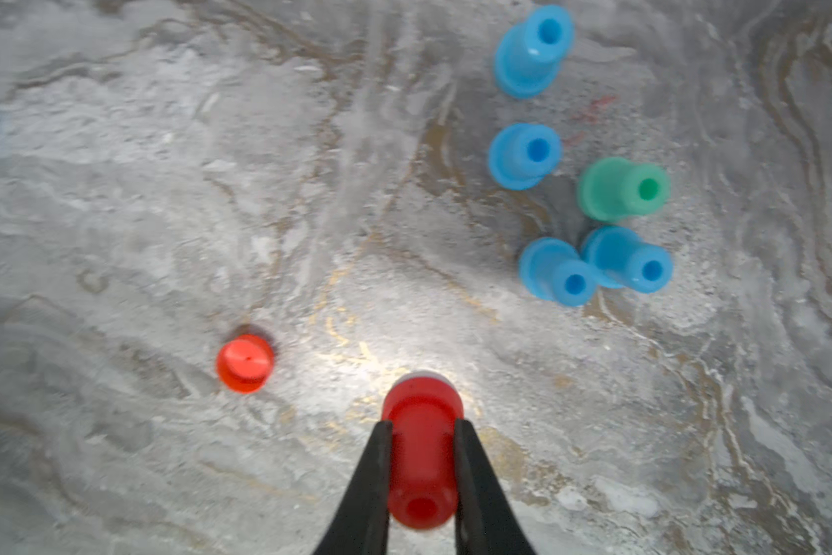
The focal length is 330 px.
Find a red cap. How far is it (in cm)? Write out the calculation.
Pixel: (245, 363)
Endpoints: (225, 384), (267, 341)
Span in pixels = √((267 − 225)² + (384 − 341)²) = 60 px
True span ≈ 2.9 cm
Depth = focal length × true span / span in pixels = 330 × 2.9 / 60 = 15.9 cm
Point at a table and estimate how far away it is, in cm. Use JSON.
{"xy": [170, 216], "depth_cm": 15.9}
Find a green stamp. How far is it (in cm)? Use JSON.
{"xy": [621, 189], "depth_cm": 12.4}
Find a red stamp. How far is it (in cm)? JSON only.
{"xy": [421, 455], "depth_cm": 8.0}
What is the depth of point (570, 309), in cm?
16.5
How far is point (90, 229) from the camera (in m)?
0.159
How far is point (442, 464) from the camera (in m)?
0.079
